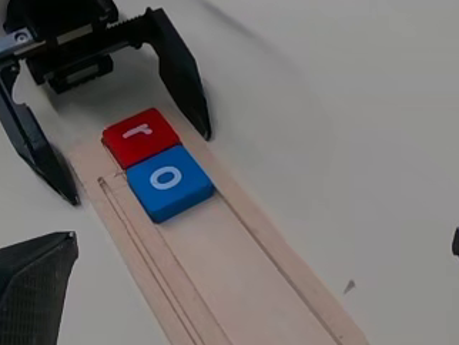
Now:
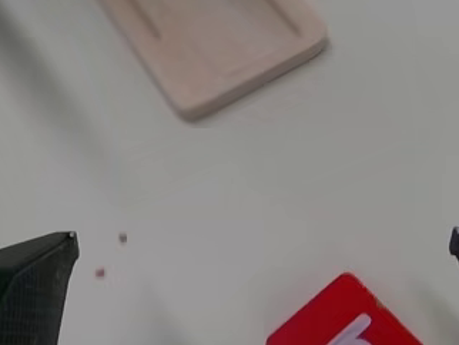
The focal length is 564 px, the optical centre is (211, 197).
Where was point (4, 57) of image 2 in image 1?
hidden
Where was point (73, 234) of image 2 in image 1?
on the gripper
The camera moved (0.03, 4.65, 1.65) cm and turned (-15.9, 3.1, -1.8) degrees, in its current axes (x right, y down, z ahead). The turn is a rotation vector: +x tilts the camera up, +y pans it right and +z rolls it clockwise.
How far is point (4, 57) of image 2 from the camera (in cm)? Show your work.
Same point in image 1: hidden, so can't triangulate
Depth by eye ≈ 21.0 cm
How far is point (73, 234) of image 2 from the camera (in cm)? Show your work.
Same point in image 1: it moves with the camera, so can't triangulate
Depth by eye ≈ 10.4 cm
